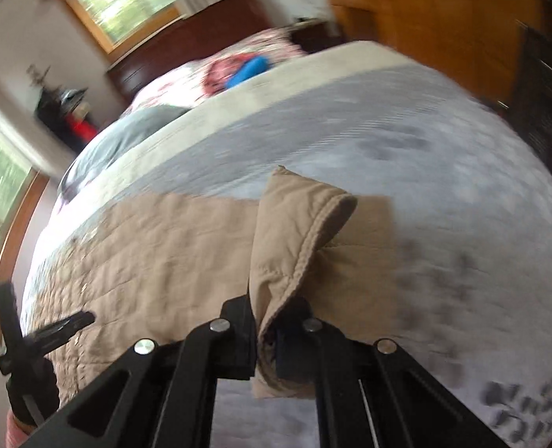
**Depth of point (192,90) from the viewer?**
147.9 cm

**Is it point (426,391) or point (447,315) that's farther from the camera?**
point (447,315)

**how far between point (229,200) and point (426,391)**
27.0 cm

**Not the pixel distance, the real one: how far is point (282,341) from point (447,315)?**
16.4 cm

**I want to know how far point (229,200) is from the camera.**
28.5 cm

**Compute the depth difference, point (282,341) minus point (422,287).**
-9.6 cm

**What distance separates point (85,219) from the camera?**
47.6 cm

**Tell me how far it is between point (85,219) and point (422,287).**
68.8 cm

